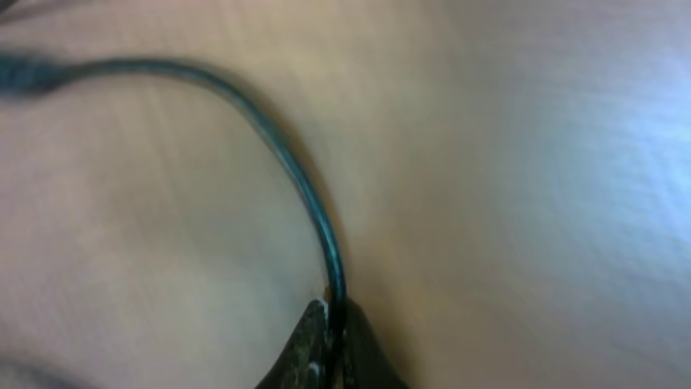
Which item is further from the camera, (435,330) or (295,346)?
(435,330)

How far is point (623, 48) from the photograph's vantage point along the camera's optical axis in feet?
0.25

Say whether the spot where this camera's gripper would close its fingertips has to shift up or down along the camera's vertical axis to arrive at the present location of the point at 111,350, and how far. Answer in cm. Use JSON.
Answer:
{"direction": "down", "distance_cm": 1.9}

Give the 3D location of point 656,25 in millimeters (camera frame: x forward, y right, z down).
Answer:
(75, 68, -36)

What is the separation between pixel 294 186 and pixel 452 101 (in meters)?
0.05

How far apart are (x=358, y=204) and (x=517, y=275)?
0.04 m

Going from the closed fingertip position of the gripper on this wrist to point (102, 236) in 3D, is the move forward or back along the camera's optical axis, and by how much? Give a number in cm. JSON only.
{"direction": "forward", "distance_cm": 2.1}

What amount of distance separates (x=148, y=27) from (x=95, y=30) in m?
0.02

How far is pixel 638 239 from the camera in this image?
7.9 cm

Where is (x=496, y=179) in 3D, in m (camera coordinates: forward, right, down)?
(0.086, 0.038, -0.003)

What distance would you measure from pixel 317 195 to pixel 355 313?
0.03 metres

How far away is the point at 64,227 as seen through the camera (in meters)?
0.12

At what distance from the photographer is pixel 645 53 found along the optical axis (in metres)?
0.08

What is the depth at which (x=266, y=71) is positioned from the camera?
97mm

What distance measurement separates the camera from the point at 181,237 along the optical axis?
108 mm

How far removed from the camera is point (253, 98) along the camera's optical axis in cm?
9.9

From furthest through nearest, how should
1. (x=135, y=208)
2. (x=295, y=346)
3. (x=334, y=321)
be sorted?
(x=135, y=208) > (x=334, y=321) > (x=295, y=346)

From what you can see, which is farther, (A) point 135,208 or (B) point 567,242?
(A) point 135,208

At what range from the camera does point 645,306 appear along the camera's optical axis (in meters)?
0.08

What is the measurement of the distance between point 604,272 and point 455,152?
0.146ft

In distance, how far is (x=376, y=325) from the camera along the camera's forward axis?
96mm

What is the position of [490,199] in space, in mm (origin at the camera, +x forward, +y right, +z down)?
(86, 37, 2)

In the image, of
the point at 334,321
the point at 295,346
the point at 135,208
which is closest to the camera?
the point at 295,346

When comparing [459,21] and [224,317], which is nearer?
[459,21]

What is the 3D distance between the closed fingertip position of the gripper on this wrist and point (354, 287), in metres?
0.01

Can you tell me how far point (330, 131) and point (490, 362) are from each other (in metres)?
0.07

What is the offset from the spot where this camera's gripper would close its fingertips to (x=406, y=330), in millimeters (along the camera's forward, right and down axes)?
(-1, 17, 2)
